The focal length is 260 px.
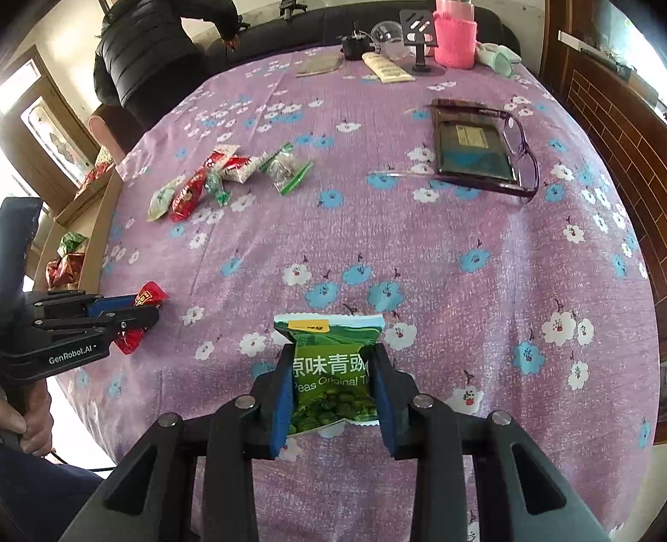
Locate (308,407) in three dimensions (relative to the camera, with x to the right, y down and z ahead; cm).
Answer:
(-1.1, 5.9, 10.3)

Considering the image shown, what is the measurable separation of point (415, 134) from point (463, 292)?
0.18 metres

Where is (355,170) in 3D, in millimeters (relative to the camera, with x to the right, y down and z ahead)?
(20, -92, 228)

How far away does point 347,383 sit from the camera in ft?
0.34

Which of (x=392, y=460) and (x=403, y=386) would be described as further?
(x=392, y=460)

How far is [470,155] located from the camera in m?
0.20

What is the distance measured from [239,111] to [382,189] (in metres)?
0.32

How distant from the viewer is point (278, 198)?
229mm

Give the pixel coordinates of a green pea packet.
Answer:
(331, 373)

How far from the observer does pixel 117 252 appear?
257 millimetres

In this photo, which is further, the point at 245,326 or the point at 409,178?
the point at 409,178

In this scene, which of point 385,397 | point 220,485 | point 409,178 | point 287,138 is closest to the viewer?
point 220,485

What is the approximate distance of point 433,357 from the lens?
13.4 centimetres

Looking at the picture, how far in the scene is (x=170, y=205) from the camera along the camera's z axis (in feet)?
0.89

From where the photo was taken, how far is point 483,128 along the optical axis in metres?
0.22

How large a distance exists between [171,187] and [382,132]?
25.8 cm

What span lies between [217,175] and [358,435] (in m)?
0.27

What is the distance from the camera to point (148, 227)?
26.3 centimetres
